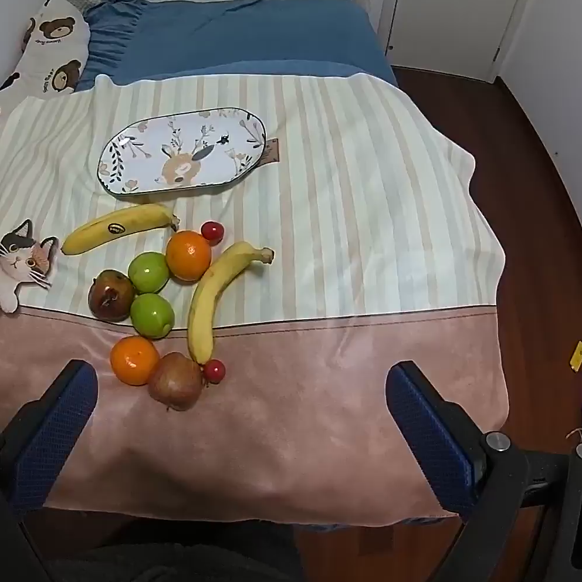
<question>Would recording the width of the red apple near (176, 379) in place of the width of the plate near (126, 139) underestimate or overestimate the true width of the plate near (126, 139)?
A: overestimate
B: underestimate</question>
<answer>B</answer>
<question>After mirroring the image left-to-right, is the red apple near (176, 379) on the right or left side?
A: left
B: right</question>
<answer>B</answer>
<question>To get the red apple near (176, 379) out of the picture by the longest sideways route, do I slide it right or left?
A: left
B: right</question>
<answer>B</answer>
